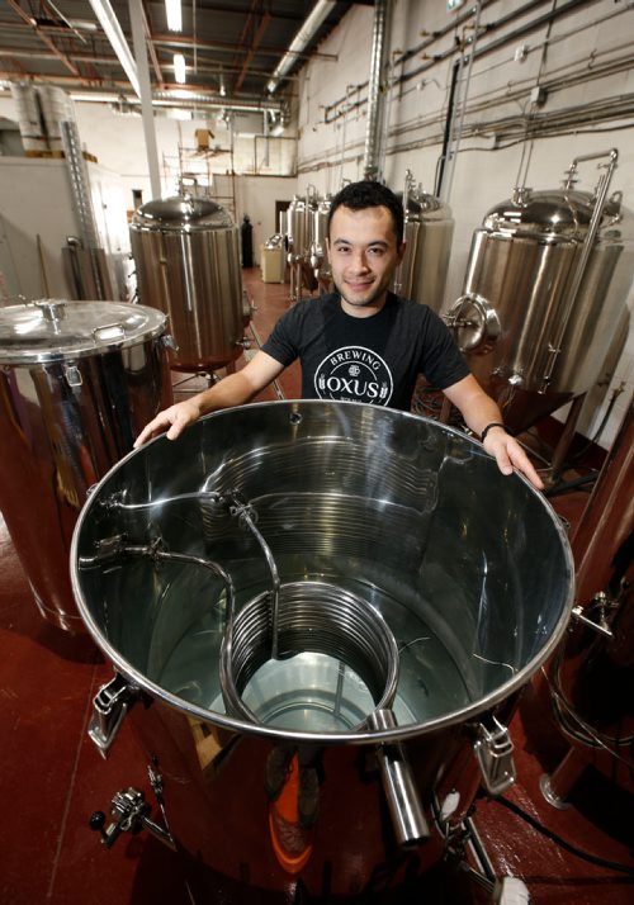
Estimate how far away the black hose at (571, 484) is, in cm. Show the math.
Edge pixels: (544, 493), (597, 477)
Real size ≈ 27.6 cm
Size in the image = √((597 − 544)² + (493 − 477)²) = 55 px
Focal length ≈ 450 px
Depth = focal length × real size / size in the image = 450 × 27.6 / 55 = 225.8 cm
